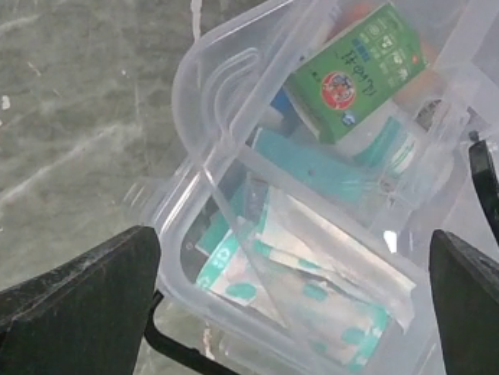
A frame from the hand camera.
Teleop here, how wide is the green packet so I can set the jaws? Answer in millimetres.
33

